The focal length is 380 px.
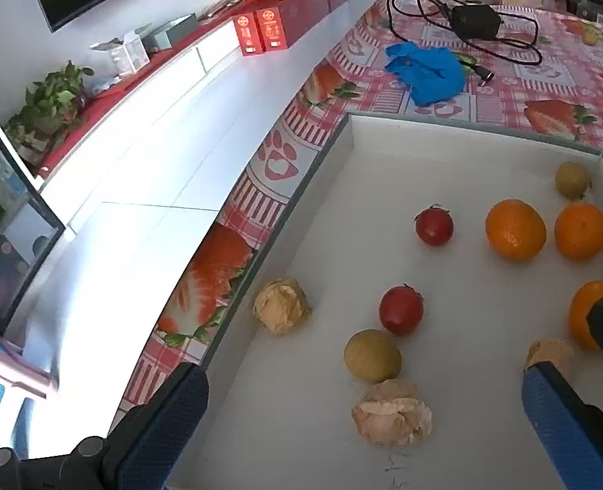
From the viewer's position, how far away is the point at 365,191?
0.272 metres

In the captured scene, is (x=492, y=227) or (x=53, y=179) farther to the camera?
(x=53, y=179)

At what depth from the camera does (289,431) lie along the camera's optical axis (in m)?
0.172

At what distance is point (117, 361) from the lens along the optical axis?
36.32 inches

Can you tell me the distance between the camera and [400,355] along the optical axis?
0.559 feet

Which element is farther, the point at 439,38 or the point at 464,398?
the point at 439,38

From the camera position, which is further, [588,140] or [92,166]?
[92,166]

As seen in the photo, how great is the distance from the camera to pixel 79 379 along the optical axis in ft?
2.995

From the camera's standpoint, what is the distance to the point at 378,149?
300 millimetres

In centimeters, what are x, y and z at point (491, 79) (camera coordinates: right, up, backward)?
(20.6, 19.0, -35.2)

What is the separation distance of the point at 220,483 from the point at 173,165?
1432 millimetres

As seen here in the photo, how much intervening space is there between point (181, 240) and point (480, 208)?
3.426 ft

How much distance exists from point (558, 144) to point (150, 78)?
1733mm

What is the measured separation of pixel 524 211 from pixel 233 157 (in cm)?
128.7

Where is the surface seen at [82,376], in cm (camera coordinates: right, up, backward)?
(-65.8, -36.9, -91.6)

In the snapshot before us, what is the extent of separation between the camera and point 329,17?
2.363 m

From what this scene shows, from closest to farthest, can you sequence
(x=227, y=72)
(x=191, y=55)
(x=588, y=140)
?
(x=588, y=140), (x=191, y=55), (x=227, y=72)

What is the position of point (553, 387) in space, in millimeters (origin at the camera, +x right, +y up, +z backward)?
(62, -36, -73)

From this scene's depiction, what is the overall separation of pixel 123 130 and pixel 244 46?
1025 mm

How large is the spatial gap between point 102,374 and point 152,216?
57.6cm

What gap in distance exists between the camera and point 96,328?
101.2 centimetres

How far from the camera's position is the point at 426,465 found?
0.144m

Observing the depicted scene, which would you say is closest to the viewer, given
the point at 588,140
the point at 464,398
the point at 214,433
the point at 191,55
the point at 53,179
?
the point at 464,398
